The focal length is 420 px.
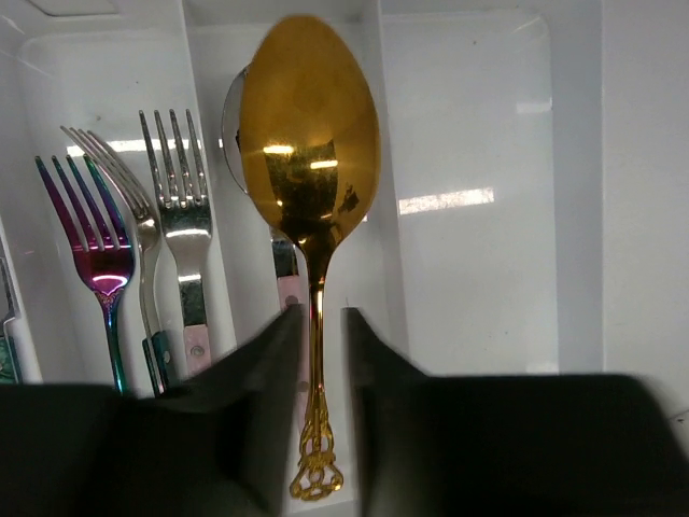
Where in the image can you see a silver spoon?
(231, 120)

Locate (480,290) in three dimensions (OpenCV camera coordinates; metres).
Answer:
(0.078, 0.014, 0.234)

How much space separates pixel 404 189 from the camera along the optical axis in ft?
0.711

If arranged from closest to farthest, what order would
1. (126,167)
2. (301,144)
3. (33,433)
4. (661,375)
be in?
(33,433), (301,144), (126,167), (661,375)

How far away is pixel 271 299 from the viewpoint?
214 mm

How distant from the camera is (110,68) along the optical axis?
0.183 metres

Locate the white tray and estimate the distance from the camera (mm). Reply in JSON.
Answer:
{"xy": [575, 163], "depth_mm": 230}

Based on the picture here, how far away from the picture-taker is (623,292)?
0.822 ft

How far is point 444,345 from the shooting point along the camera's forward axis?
23.5 centimetres

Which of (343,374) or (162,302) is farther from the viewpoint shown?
(343,374)

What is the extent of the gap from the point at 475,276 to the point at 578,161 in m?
0.086

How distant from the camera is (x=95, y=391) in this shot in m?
0.047

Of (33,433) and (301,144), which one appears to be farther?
(301,144)

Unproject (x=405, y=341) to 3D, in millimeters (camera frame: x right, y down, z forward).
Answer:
(16, 19, 106)

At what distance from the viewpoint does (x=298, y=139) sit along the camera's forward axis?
0.130m

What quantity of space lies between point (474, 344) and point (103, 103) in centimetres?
22.2

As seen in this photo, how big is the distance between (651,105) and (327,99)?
0.209m

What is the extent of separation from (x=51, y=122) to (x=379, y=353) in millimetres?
179

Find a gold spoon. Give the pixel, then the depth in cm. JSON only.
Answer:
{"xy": [309, 141], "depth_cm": 13.0}

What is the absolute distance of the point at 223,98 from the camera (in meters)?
0.194
